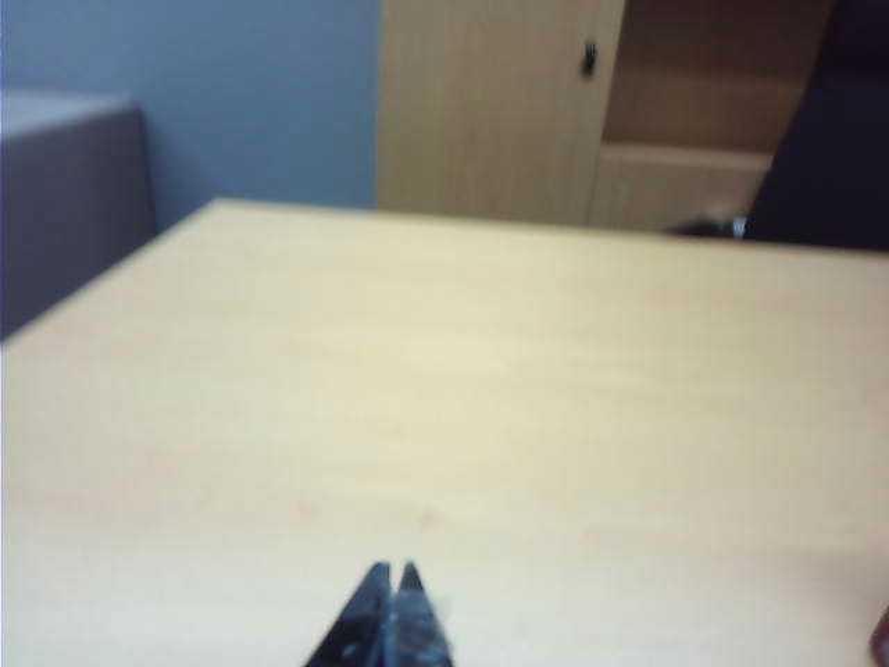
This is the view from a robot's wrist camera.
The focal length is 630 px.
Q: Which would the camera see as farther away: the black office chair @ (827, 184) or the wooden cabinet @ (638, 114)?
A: wooden cabinet
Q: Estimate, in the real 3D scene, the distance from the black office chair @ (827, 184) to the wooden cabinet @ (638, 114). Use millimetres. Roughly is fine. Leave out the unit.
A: 616
